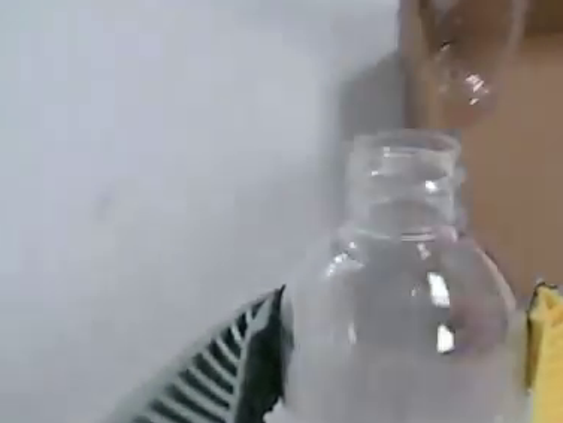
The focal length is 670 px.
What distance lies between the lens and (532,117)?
0.298 metres

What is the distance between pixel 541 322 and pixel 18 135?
0.922 feet

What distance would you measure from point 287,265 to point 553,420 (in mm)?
201

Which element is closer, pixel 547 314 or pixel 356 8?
pixel 547 314

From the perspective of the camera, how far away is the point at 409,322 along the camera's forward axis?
0.102m

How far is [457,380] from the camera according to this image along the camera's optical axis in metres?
0.100

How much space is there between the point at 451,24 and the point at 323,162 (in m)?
0.083

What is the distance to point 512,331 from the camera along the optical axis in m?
0.103

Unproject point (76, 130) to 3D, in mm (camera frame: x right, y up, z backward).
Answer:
(-94, 38, -325)

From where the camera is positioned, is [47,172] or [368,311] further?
[47,172]

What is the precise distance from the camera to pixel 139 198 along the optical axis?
30.6 centimetres

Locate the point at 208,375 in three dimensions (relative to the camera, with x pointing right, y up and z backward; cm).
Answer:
(-1.0, -2.4, -10.0)

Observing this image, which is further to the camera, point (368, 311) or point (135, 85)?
point (135, 85)

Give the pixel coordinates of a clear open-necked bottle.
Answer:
(400,283)

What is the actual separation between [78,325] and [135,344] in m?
0.025

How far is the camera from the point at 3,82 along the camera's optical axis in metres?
0.342

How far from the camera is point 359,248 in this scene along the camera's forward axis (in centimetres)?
10.9

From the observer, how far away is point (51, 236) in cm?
30.1
